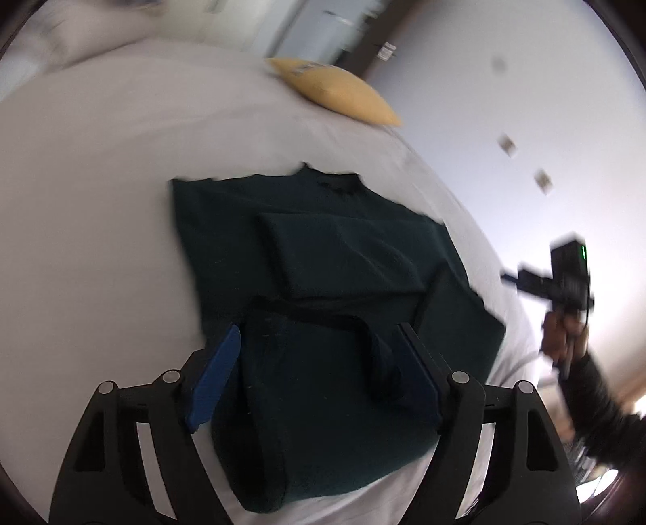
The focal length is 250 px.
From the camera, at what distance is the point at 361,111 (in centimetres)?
67.9

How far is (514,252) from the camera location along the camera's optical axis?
1.245 metres

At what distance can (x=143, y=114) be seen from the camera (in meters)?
0.279

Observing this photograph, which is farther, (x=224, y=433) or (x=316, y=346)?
(x=316, y=346)

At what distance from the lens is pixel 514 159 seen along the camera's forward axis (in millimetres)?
1131

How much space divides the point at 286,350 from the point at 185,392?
13.1 centimetres

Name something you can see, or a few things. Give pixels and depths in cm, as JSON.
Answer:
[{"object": "dark garment", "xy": [334, 307], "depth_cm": 23.5}]

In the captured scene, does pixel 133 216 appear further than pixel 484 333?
No

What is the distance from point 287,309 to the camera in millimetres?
212

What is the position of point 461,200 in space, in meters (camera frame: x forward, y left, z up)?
(1.508, -1.008, 0.454)

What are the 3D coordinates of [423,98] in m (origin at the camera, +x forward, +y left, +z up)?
(1.571, -0.864, 1.360)

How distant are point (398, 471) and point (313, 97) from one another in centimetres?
81.8

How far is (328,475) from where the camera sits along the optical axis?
14.0 centimetres

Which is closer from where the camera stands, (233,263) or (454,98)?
(233,263)

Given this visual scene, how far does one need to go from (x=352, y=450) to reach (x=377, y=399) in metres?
0.055

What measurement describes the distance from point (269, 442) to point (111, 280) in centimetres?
17.5

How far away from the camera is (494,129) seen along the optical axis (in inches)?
46.82

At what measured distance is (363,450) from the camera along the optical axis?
163 millimetres
